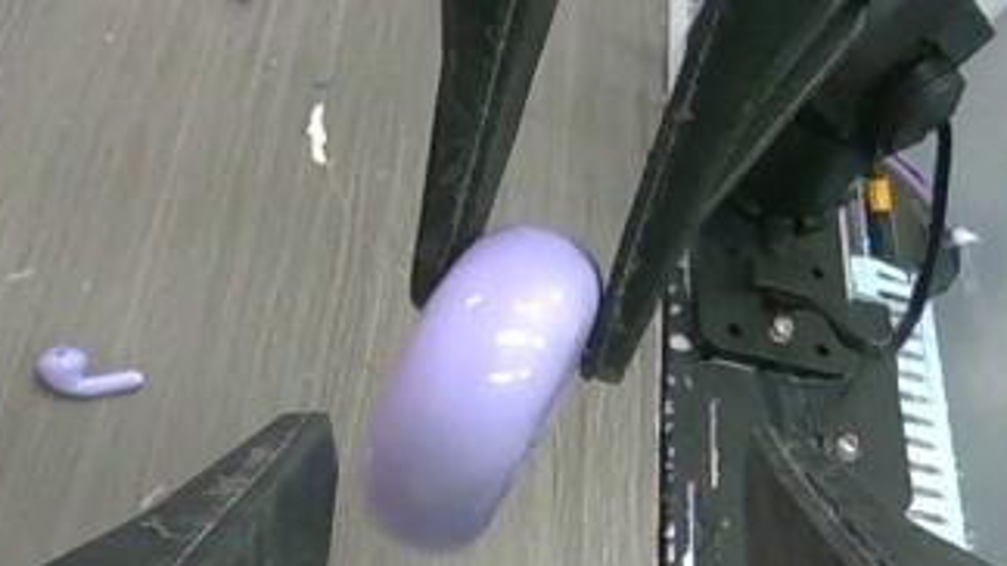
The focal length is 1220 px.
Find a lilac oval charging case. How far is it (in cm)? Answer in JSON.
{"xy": [483, 374], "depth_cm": 15.0}
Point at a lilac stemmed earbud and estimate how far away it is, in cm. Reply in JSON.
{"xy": [63, 362], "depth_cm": 39.9}
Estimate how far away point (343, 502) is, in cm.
41.4
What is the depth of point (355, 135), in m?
0.504
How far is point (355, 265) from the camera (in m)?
0.469
